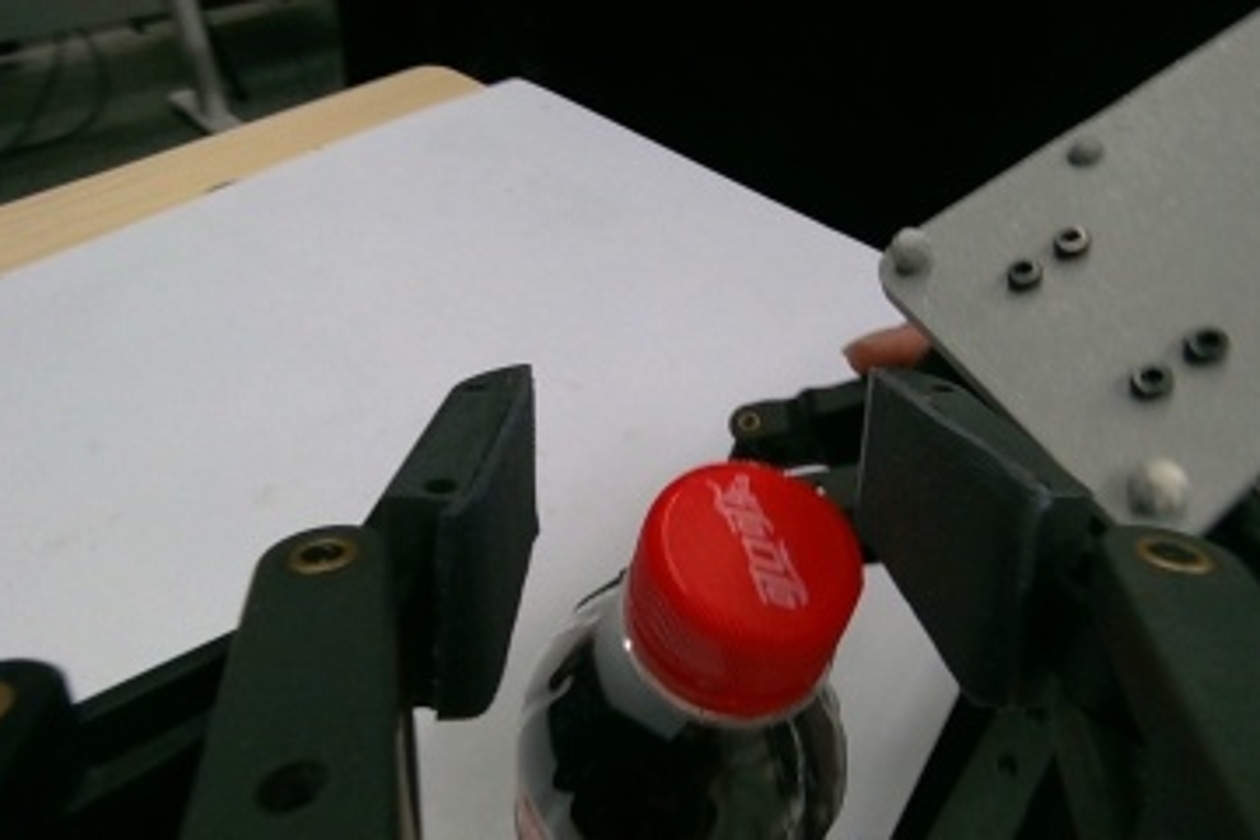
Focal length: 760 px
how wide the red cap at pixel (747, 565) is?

Roughly 2.9 centimetres.

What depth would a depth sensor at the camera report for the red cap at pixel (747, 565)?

Roughly 10.2 centimetres.

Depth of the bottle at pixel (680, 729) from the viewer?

Roughly 11.2 centimetres.

